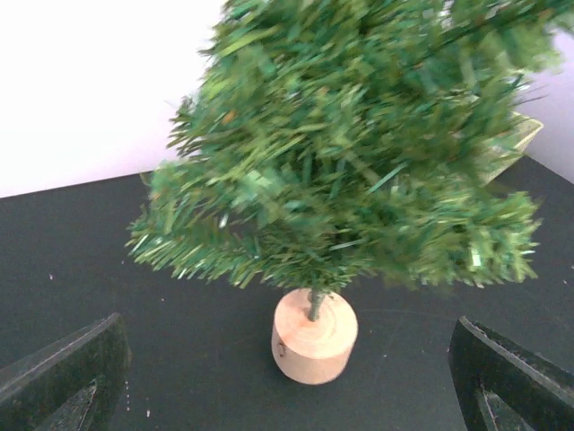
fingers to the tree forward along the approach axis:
7.4 cm
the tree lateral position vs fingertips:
right 2.1 cm
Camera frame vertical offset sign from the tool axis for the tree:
up
